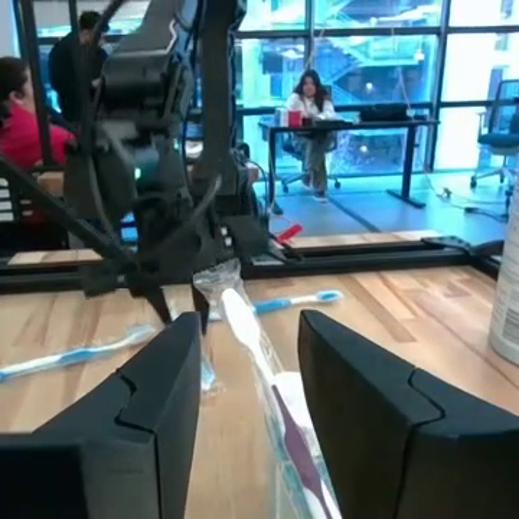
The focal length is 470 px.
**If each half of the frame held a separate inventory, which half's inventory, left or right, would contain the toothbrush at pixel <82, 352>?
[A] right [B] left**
B

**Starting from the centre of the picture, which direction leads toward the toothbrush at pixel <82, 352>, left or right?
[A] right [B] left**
B

